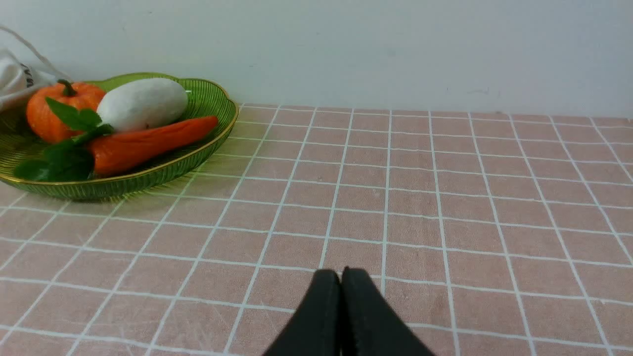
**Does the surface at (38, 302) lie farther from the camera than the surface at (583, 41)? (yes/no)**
No

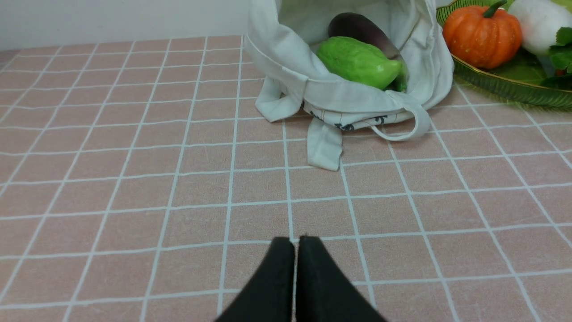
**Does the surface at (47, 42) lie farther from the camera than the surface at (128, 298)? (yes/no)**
Yes

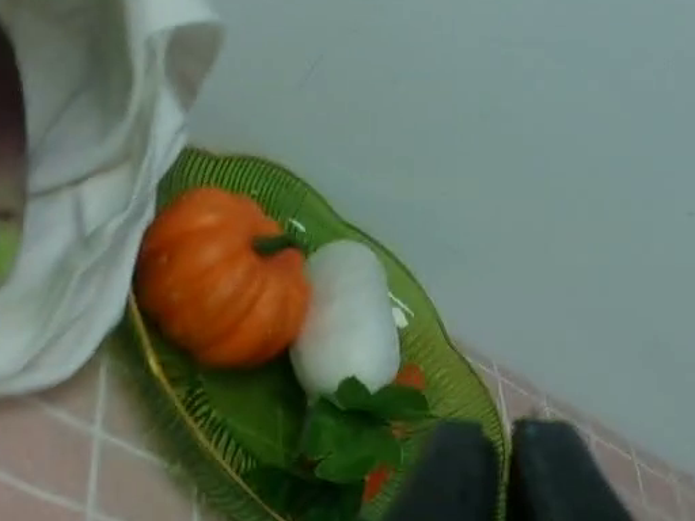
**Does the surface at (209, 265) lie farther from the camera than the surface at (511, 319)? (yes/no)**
No

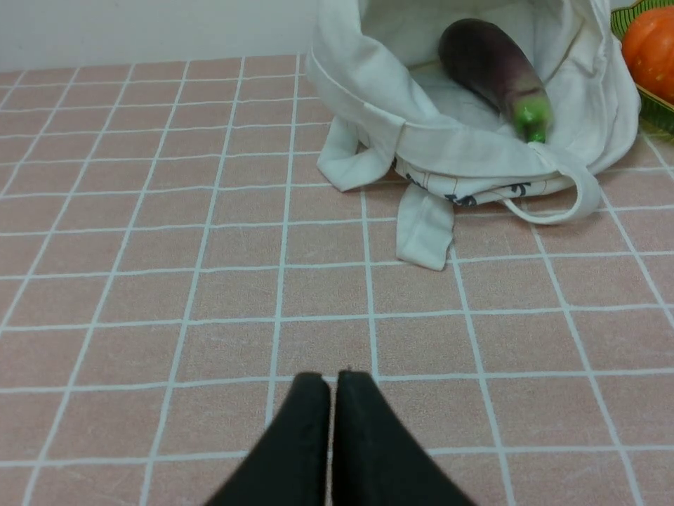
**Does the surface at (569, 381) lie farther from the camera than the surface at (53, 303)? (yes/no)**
No

